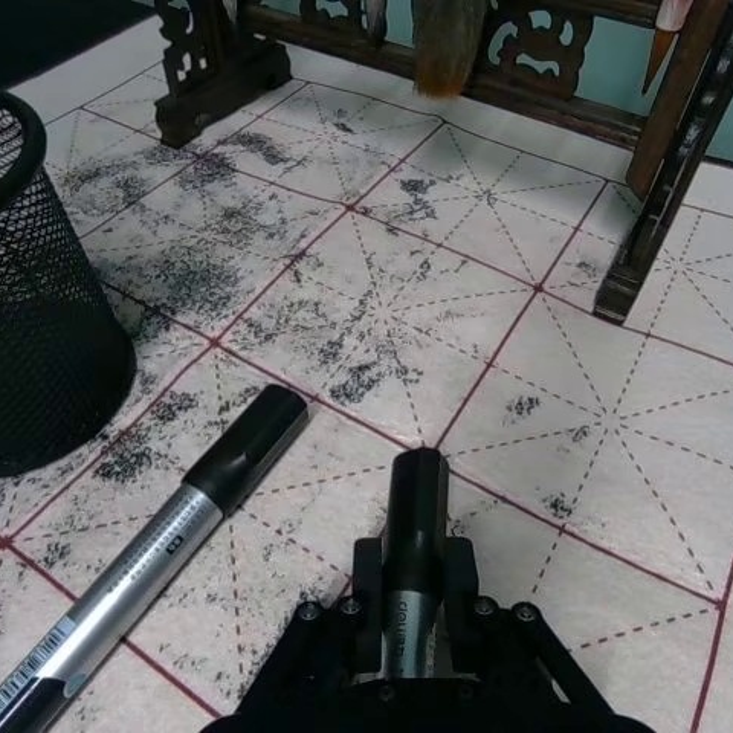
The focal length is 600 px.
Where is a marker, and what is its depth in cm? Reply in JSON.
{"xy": [57, 668], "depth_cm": 15.8}
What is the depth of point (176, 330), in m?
0.250
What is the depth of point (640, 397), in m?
0.229
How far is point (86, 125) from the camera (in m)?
0.351
